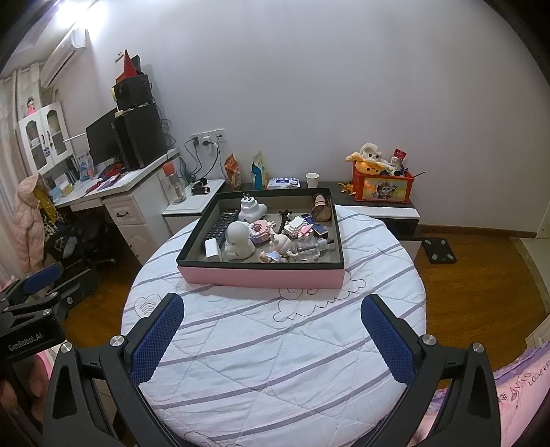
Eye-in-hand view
> Where in the image can you see the shallow pink box? Write "none" for anything that's not in the picture.
(261,277)
